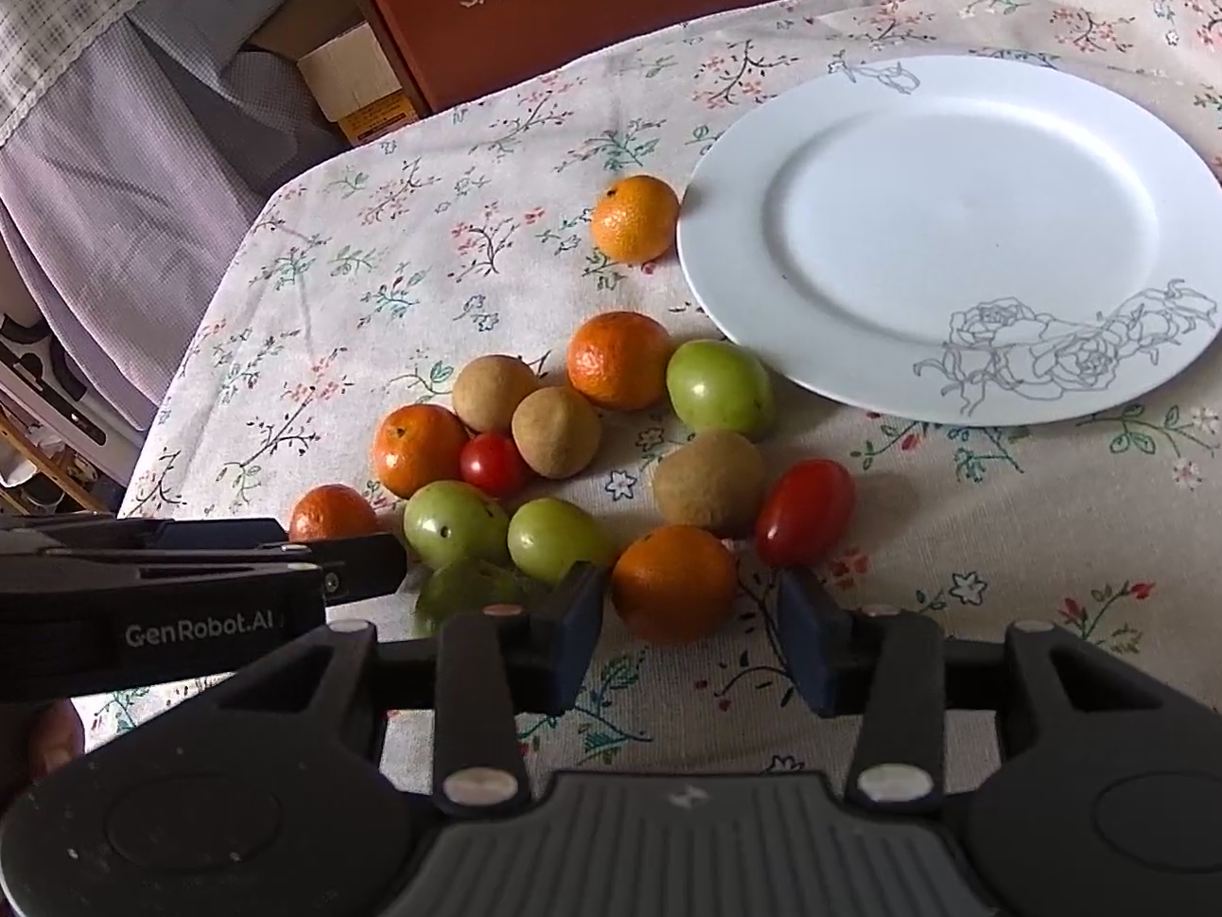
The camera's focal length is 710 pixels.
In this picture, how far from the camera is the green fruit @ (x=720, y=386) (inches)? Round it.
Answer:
7
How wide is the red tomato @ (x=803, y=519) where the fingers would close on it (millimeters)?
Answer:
20
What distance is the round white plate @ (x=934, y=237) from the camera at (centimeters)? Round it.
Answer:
23
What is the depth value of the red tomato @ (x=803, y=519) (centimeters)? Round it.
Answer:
16
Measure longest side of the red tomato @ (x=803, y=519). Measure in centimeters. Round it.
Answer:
3
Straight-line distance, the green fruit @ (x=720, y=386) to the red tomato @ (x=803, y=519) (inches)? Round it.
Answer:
2
